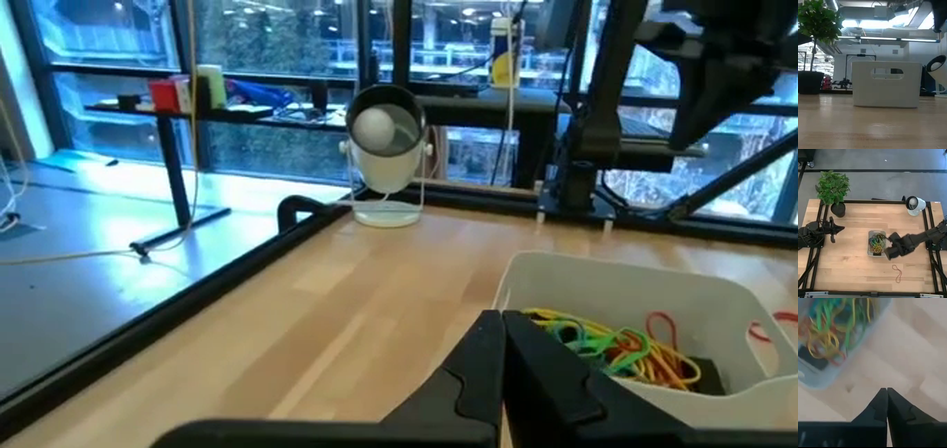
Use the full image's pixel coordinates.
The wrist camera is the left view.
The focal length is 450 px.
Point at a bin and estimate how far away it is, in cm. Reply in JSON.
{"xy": [720, 312], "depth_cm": 37.3}
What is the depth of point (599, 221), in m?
0.718
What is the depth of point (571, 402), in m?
0.063
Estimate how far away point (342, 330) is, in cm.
42.1
